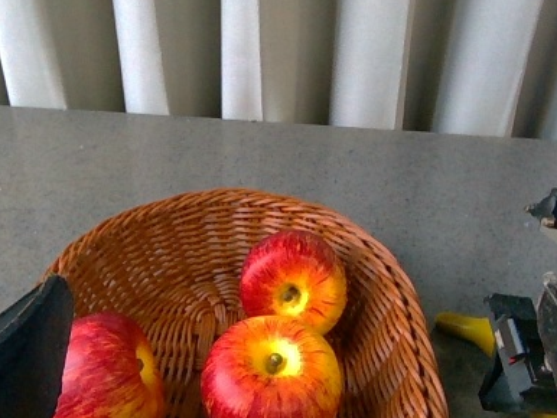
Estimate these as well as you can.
**Question:** Are the camera and the spot at pixel (429, 212) more than 1000mm apart?
**Answer:** no

**Question:** the depth at the spot at pixel (276, 180)? No need to be exact. Tell me briefly.
**Answer:** 585mm.

**Question:** Find the distance between the spot at pixel (427, 278) and the camera. No need to be exact. Tell me briefly.
**Answer:** About 472mm.

**Question:** Tell me how much more distant the spot at pixel (520, 78) is than the spot at pixel (442, 235). No need to be exact. Tell me briefly.
**Answer:** 124mm.

**Question:** The spot at pixel (201, 183) is how far from the camera? No need to be exact. Tell me briefly.
**Answer:** 574mm or so.

**Question:** depth from camera for the spot at pixel (332, 172)
No need to be exact. Tell me briefly.
**Answer:** Close to 603mm.

**Question:** dist the spot at pixel (429, 212) to the spot at pixel (442, 235)? No need to be exact. Tell me briefly.
**Answer:** approx 36mm

